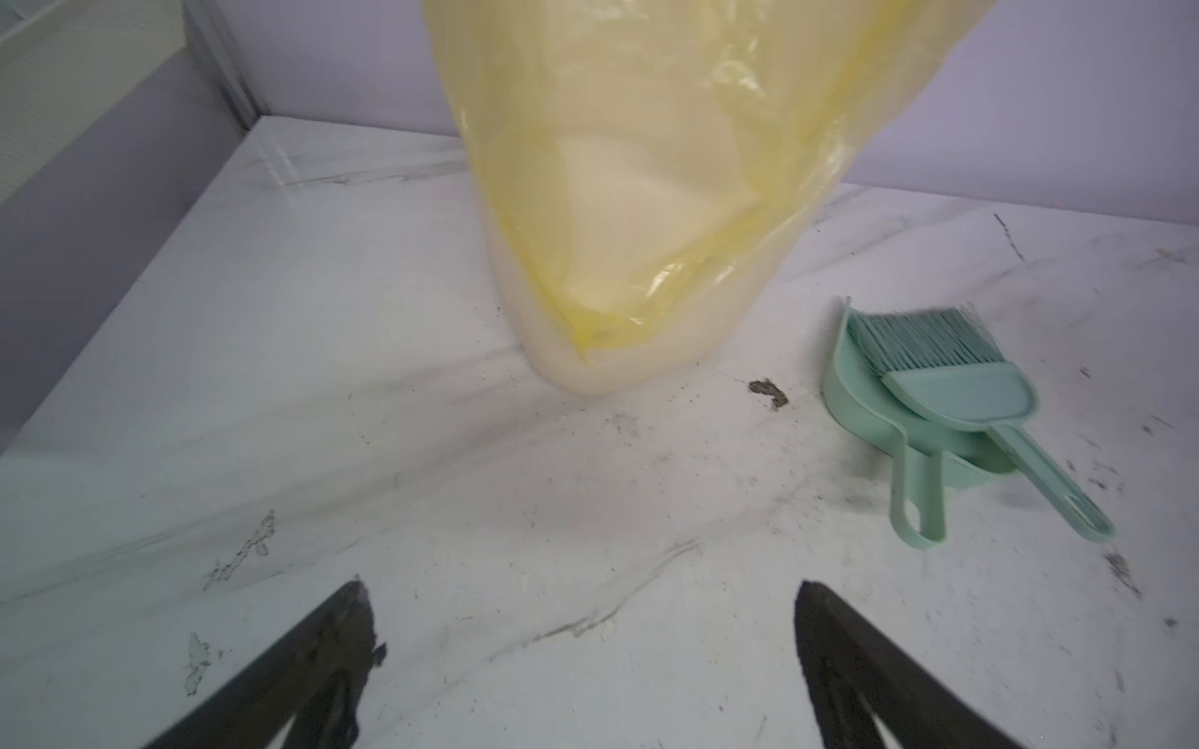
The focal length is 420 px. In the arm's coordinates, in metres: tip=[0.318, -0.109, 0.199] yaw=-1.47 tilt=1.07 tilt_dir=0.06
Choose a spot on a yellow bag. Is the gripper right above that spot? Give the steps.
Yellow bag: pixel (656, 201)
Spot straight below the gripper: (560, 654)
Error right in the picture ≈ 0.024 m
Error up in the picture ≈ 0.121 m
Picture right, in the arm's axes = (cos(yaw), sin(yaw)) = (cos(-1.47), sin(-1.47)) = (0.101, -0.995)
Picture up, in the arm's axes = (-sin(yaw), cos(yaw)) = (0.995, 0.101)
Move = error right × picture right + error up × picture up = 0.024 × (0.101, -0.995) + 0.121 × (0.995, 0.101) = (0.123, -0.012) m
Goal = tip + move = (0.318, -0.109) + (0.123, -0.012) = (0.441, -0.121) m
Length of the move = √(0.123² + (-0.012)²) = 0.124 m
Lined up (within 0.02 m)? 0.124 ≥ 0.02, so no
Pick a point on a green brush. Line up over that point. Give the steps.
Green brush: pixel (938, 362)
Spot straight below the gripper: (560, 654)
Error right in the picture ≈ 0.304 m
Error up in the picture ≈ 0.188 m
Picture right, in the arm's axes = (cos(yaw), sin(yaw)) = (cos(-1.47), sin(-1.47)) = (0.101, -0.995)
Picture up, in the arm's axes = (-sin(yaw), cos(yaw)) = (0.995, 0.101)
Move = error right × picture right + error up × picture up = 0.304 × (0.101, -0.995) + 0.188 × (0.995, 0.101) = (0.218, -0.283) m
Goal = tip + move = (0.318, -0.109) + (0.218, -0.283) = (0.536, -0.392) m
Length of the move = √(0.218² + (-0.283)²) = 0.357 m
Lined up already (within 0.02 m)? 0.357 ≥ 0.02, so no
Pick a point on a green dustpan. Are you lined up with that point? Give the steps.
Green dustpan: pixel (943, 456)
Spot straight below the gripper: (560, 654)
Error right in the picture ≈ 0.256 m
Error up in the picture ≈ 0.104 m
Picture right, in the arm's axes = (cos(yaw), sin(yaw)) = (cos(-1.47), sin(-1.47)) = (0.101, -0.995)
Picture up, in the arm's axes = (-sin(yaw), cos(yaw)) = (0.995, 0.101)
Move = error right × picture right + error up × picture up = 0.256 × (0.101, -0.995) + 0.104 × (0.995, 0.101) = (0.129, -0.244) m
Goal = tip + move = (0.318, -0.109) + (0.129, -0.244) = (0.447, -0.353) m
Length of the move = √(0.129² + (-0.244)²) = 0.276 m
Lined up (within 0.02 m)? 0.276 ≥ 0.02, so no
